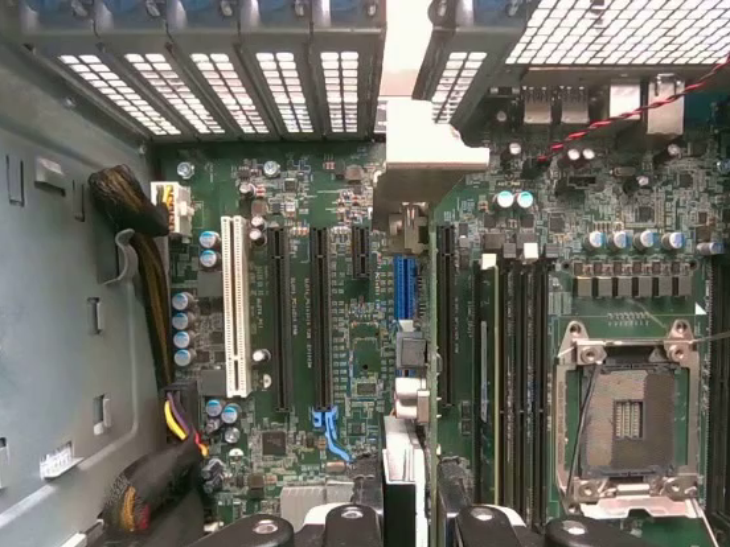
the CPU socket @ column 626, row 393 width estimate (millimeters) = 77
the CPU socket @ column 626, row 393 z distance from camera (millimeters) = 267
